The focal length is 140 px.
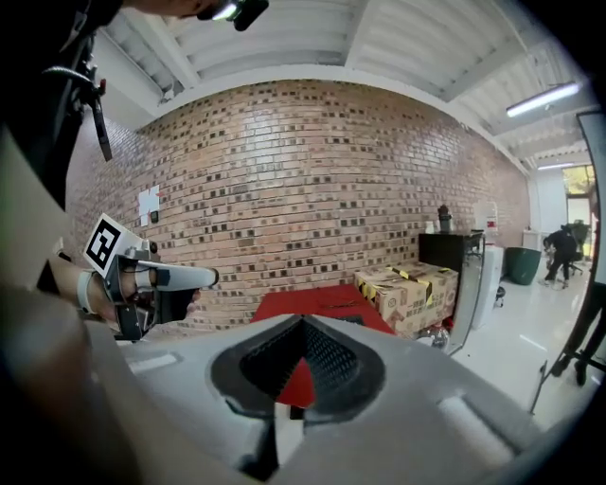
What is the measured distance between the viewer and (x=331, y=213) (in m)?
0.940

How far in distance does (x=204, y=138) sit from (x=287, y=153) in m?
0.682

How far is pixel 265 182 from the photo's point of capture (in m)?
0.891

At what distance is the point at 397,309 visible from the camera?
0.615m

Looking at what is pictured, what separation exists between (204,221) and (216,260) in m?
0.295

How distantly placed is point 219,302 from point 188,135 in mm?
1357

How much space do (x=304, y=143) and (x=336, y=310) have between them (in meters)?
1.065

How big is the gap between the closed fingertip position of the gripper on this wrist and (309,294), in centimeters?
83.0

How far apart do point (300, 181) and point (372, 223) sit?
58.2 centimetres

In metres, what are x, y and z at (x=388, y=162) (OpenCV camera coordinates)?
(0.652, -0.638, 0.924)

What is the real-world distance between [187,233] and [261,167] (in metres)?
0.731

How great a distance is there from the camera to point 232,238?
0.917 metres

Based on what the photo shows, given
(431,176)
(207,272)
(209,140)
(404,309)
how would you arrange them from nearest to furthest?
(207,272)
(404,309)
(209,140)
(431,176)

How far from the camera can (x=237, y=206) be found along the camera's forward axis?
35.27 inches

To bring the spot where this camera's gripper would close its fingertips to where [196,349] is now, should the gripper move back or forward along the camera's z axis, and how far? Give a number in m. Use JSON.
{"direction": "back", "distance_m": 0.061}

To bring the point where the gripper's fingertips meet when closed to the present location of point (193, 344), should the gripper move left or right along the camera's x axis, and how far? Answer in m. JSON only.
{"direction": "left", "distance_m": 0.044}

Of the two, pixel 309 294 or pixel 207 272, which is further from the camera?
pixel 309 294

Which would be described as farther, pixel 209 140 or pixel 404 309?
pixel 209 140

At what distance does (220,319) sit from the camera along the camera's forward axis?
3.209 ft

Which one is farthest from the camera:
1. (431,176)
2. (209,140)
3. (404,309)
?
(431,176)

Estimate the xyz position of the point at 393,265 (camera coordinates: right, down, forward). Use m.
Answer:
(0.696, 0.162, 1.009)

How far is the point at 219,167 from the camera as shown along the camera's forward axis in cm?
85.3

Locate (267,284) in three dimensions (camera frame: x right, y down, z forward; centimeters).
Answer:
(-25.7, 27.8, 96.7)

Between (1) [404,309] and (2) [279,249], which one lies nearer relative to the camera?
(1) [404,309]

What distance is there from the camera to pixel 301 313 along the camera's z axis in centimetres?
68.1

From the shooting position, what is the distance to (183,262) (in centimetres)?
91.0

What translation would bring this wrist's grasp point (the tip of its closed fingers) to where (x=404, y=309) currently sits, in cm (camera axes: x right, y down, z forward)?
(52.9, 28.1, 51.2)
